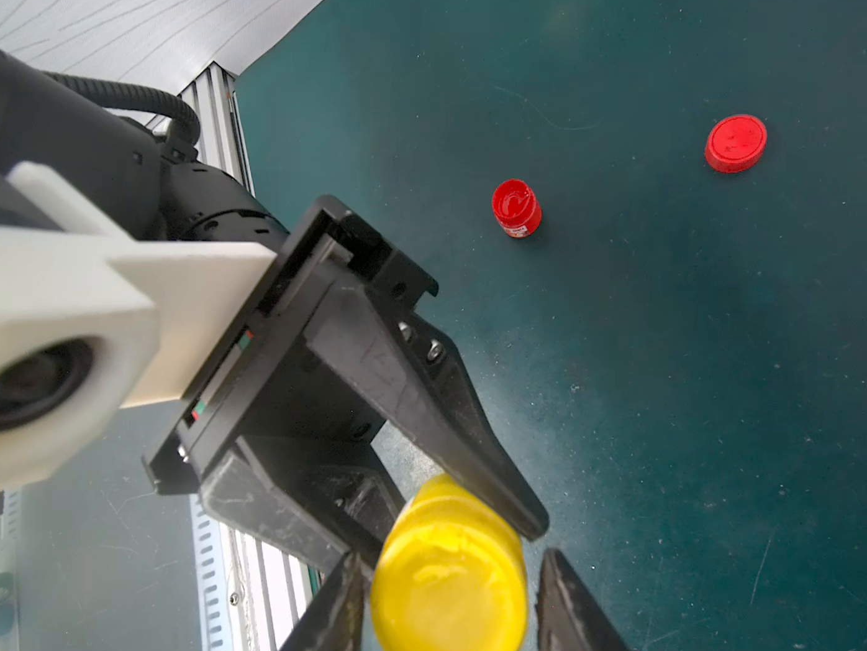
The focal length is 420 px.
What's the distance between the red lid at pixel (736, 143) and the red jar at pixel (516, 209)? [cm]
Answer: 14.8cm
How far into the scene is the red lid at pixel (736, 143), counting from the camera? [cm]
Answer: 28.0cm
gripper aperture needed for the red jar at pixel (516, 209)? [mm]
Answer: 32mm
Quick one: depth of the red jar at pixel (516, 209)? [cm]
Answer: 31.4cm
